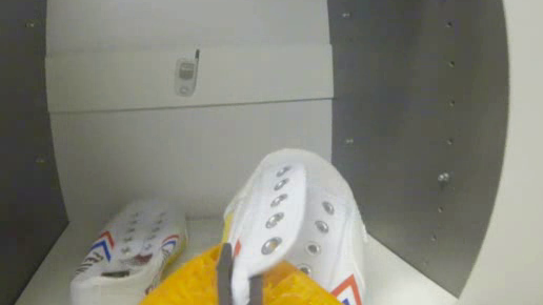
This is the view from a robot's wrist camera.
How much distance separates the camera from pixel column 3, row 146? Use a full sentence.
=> Pixel column 3, row 146 lies at roughly 0.222 meters from the camera.
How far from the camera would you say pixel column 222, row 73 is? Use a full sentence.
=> The range from the camera to pixel column 222, row 73 is 0.372 meters.
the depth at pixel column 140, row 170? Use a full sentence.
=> Pixel column 140, row 170 lies at roughly 0.379 meters from the camera.
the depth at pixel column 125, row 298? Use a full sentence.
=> The camera is separated from pixel column 125, row 298 by 0.167 meters.
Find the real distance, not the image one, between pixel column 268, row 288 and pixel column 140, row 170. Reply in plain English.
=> Straight-line distance, pixel column 268, row 288 to pixel column 140, row 170: 0.306 meters.
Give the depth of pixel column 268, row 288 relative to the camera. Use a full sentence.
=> Pixel column 268, row 288 appears at a camera distance of 0.114 meters.
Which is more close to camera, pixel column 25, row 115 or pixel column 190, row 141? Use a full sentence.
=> Between pixel column 25, row 115 and pixel column 190, row 141, the one that comes first in depth is pixel column 25, row 115.
